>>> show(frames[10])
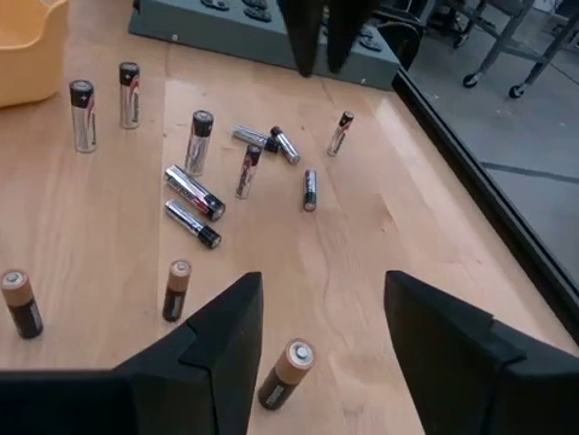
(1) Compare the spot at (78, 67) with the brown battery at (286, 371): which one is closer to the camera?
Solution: brown battery at (286, 371)
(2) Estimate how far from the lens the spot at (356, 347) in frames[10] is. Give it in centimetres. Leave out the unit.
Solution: 23.2
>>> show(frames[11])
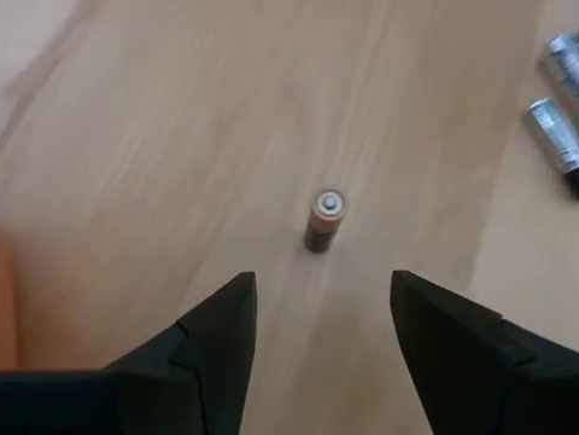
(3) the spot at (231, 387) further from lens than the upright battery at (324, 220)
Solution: no
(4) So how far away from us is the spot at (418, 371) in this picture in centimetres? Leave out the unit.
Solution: 9.0
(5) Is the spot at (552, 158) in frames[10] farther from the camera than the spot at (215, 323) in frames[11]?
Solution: yes
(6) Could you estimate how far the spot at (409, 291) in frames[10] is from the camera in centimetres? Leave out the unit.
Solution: 9.0
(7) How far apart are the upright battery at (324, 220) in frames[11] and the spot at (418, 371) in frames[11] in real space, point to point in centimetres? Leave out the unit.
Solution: 4.4
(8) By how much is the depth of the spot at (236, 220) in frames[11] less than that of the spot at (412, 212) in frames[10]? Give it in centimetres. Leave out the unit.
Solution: 19.9
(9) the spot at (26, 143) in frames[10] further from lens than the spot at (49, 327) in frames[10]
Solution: yes
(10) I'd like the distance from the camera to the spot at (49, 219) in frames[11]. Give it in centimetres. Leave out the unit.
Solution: 14.7
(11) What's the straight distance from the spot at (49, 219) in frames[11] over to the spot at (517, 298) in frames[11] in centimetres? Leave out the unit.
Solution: 17.7
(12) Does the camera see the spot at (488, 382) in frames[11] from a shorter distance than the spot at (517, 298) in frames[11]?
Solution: yes
